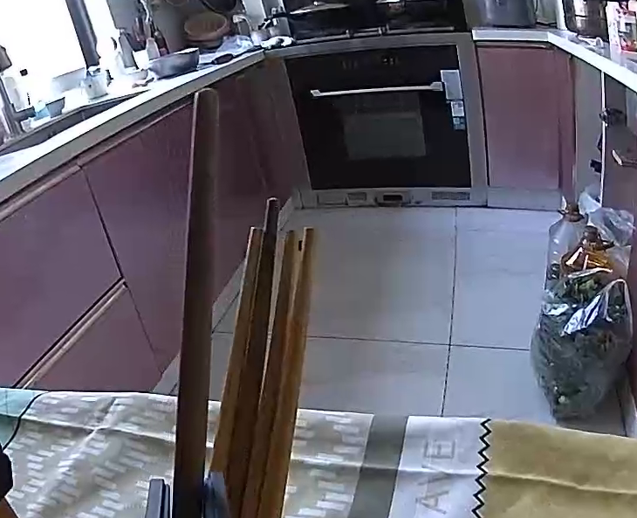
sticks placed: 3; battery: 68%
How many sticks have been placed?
3 sticks have been placed.

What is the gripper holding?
It seems to be holding an upright brown stick, with several more sticks just behind it.

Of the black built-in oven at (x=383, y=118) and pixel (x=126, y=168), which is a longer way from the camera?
The black built-in oven at (x=383, y=118)

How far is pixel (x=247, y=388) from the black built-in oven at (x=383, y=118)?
~2.28 m

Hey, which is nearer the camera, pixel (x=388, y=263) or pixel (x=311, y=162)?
Pixel (x=388, y=263)

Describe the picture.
Several brown sticks stand upright over a patterned cloth in the foreground, with a kitchen behind that has reddish cabinets, a black built-in oven, a pale tiled floor and a clear plastic bag of greenery on the right.

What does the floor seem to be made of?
Pale, glossy tiles

